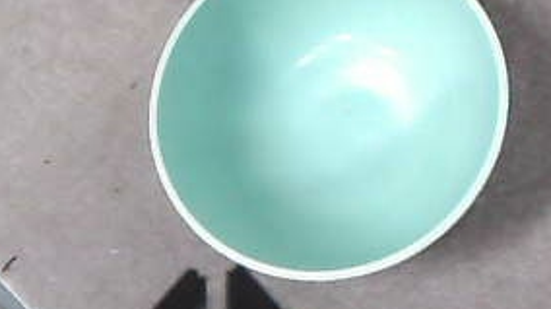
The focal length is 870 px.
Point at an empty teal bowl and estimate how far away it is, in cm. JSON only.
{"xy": [328, 103], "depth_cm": 34.2}
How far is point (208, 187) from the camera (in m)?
0.314
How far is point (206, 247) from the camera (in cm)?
34.5
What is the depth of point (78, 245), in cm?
36.1
